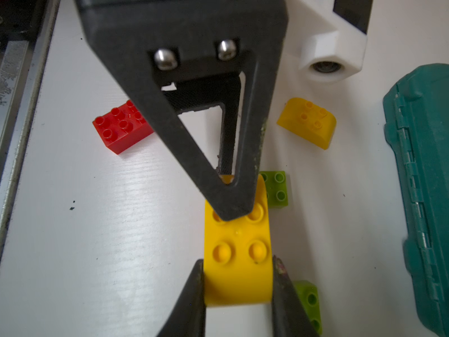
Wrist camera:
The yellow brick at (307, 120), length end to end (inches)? 2.3
